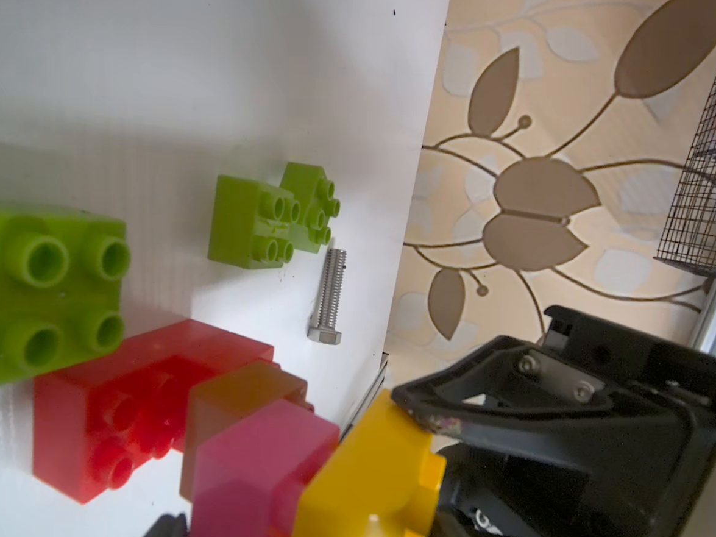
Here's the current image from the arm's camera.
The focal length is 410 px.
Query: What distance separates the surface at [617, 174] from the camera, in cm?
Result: roughly 60.5 centimeters
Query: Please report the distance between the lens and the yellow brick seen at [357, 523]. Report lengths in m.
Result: roughly 0.074 meters
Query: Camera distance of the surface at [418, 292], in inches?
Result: roughly 27.6 inches
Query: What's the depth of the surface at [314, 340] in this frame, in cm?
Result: roughly 28.6 centimeters
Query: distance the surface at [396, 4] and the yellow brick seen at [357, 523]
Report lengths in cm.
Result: roughly 35.1 centimeters
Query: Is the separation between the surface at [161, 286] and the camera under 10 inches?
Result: yep
